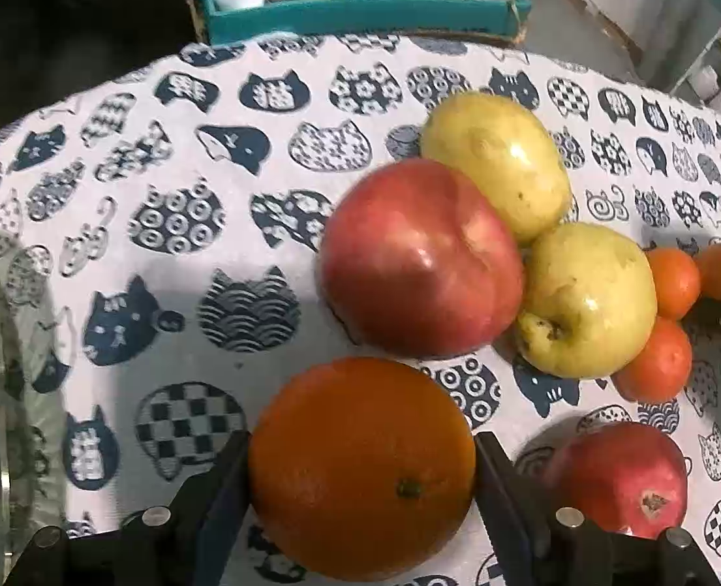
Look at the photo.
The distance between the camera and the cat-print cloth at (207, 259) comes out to 15.5cm.
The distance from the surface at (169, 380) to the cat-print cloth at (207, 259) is 5.1cm.
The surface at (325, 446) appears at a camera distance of 8.6cm.
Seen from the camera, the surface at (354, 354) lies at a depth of 16.0cm.
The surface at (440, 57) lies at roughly 22.4cm from the camera.
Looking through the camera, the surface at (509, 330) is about 17.7cm away.
